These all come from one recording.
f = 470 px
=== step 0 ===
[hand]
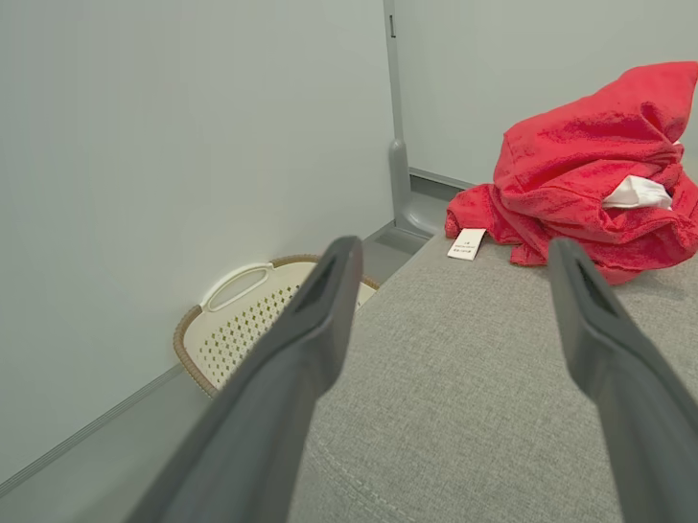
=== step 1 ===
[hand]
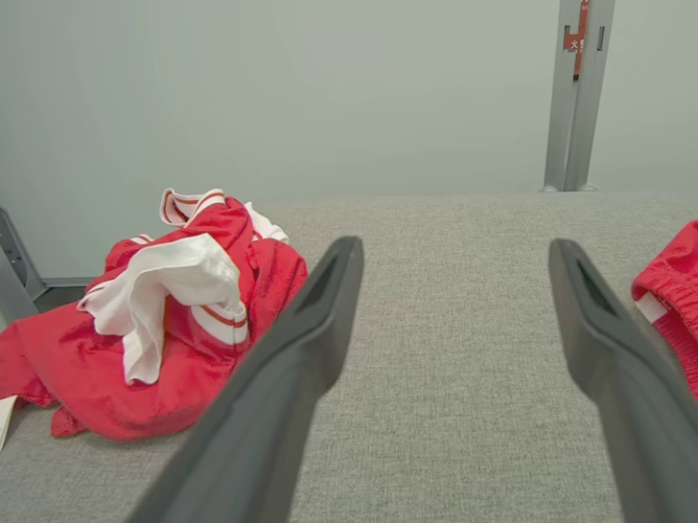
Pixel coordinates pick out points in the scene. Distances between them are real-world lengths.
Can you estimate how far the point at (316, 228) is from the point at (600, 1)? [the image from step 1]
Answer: 538 millimetres.
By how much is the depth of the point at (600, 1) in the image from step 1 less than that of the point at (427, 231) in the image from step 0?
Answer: 323 millimetres.
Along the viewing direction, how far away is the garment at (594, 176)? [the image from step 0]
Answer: 295 millimetres.
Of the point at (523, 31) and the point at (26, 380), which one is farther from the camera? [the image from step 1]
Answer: The point at (523, 31).
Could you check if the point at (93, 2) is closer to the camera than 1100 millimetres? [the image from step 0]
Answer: Yep.
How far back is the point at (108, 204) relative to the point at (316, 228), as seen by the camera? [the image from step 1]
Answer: 451 millimetres.
